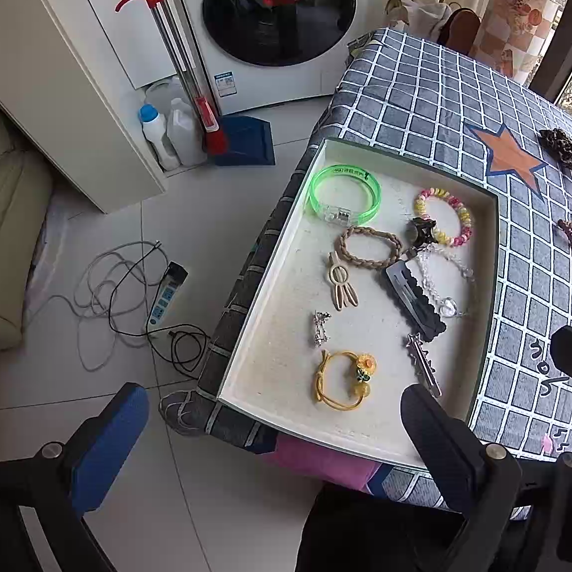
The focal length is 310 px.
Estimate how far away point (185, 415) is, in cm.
27.6
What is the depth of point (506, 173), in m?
0.31
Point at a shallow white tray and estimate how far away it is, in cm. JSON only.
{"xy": [261, 306], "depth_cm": 28.1}
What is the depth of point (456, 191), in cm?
28.7
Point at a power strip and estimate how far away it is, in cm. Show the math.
Position in the image: (167, 296)
Edge pixels: (147, 327), (180, 265)
Apparent size = sqrt((180 - 147)^2 + (327 - 265)^2) = 70 px
Real size: about 21.3 cm
Distance = focal length * real size / apparent size = 310 * 21.3 / 70 = 94.3 cm
